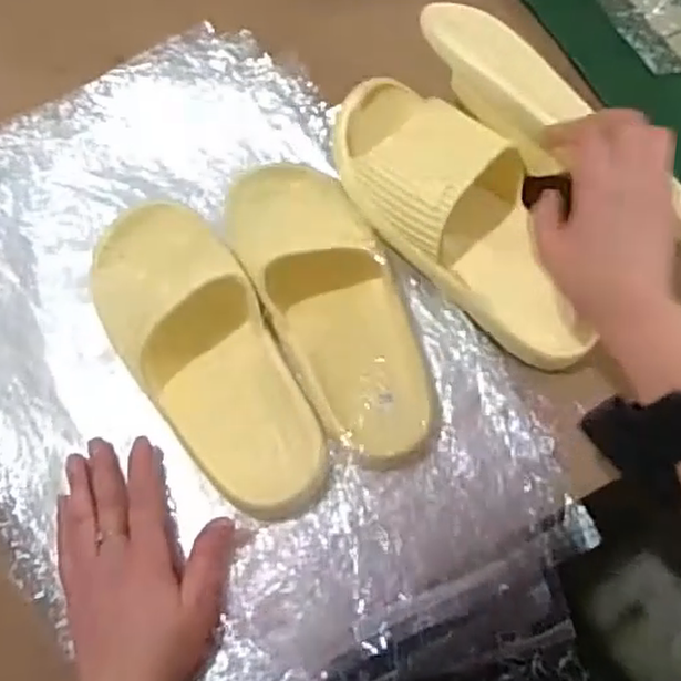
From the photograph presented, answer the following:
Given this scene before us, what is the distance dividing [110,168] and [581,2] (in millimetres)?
462

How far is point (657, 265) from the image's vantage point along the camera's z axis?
1.551ft

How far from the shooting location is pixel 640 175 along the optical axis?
0.472m

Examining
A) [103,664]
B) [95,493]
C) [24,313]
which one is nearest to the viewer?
[103,664]

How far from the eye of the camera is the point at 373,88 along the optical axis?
590 millimetres

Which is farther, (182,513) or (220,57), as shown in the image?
(220,57)

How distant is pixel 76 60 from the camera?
726 millimetres

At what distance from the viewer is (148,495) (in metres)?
0.500

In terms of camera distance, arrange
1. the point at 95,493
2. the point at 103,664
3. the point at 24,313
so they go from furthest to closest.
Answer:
1. the point at 24,313
2. the point at 95,493
3. the point at 103,664

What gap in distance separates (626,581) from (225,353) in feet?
1.478

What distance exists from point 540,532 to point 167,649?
243 millimetres

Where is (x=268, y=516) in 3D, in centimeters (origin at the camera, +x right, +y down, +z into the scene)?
(-4.9, 12.1, 52.4)

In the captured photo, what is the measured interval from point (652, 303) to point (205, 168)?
1.190ft

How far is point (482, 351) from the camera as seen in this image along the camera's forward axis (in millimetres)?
565

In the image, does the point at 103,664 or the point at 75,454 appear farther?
the point at 75,454

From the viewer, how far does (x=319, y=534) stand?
0.518m

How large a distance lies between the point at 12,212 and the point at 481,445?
1.309 feet

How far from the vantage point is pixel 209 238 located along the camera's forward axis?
573 millimetres

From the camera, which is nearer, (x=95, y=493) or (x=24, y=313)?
(x=95, y=493)

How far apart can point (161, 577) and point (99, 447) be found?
0.107m

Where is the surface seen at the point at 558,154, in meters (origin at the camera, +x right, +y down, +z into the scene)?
(0.157, -0.134, 0.548)

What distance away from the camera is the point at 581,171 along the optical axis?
486 mm

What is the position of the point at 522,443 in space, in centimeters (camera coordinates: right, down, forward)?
(12.9, 7.3, 54.1)
